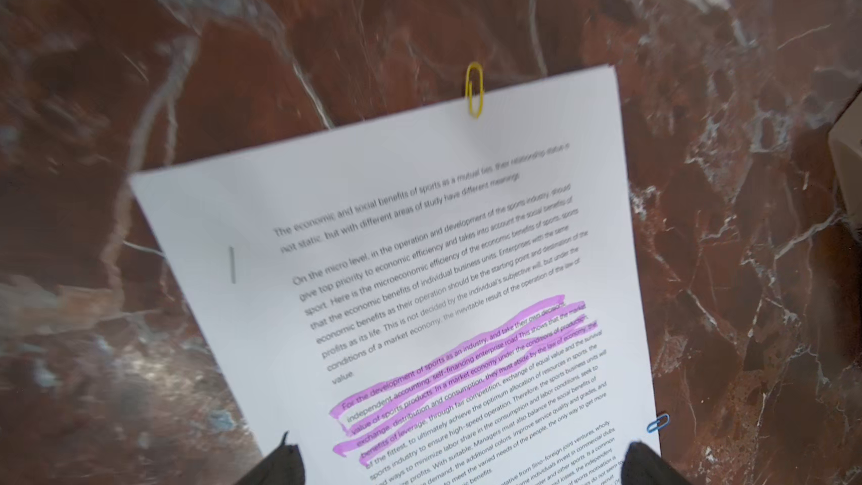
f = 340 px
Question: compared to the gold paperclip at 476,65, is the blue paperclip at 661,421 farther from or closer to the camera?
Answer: farther

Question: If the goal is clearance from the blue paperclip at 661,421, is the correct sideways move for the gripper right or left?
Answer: left

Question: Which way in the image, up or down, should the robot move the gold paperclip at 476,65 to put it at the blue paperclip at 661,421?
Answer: down

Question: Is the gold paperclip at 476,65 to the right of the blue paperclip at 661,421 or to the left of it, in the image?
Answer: left

